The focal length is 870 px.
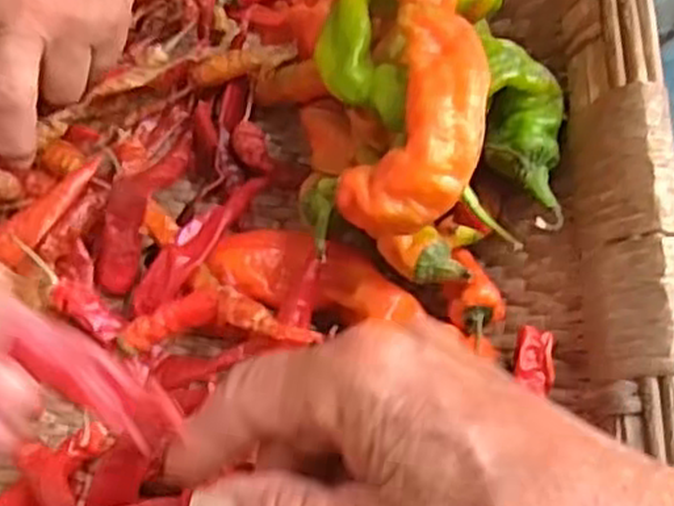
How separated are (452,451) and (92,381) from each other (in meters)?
0.101

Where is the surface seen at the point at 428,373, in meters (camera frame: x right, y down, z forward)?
(0.022, 0.029, 0.204)

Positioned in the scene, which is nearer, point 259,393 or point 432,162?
point 259,393

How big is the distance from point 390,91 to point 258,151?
11.4cm

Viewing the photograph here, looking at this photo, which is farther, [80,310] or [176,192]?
[176,192]

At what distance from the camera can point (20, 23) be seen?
382 millimetres

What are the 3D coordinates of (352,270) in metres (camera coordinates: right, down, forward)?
(0.007, 0.007, 0.377)

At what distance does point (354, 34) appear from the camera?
1.164 ft

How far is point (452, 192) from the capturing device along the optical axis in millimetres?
311

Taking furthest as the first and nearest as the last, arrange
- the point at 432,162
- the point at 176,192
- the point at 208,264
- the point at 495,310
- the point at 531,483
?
1. the point at 176,192
2. the point at 208,264
3. the point at 495,310
4. the point at 432,162
5. the point at 531,483

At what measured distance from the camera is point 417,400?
0.653 feet

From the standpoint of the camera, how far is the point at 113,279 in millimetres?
407

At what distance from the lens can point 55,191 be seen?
15.84 inches

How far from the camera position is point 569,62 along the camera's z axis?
37.2 centimetres

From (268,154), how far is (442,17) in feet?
0.454

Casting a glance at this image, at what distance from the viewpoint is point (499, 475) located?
18.9 centimetres

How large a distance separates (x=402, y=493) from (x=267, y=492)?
39 mm

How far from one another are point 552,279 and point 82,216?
212 mm

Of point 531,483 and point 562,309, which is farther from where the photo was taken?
point 562,309

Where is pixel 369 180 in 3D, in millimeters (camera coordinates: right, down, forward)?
(12, -26, 317)

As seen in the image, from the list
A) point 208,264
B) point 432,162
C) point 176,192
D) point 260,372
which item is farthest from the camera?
point 176,192

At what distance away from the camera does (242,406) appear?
229 mm

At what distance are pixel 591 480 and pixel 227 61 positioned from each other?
320mm
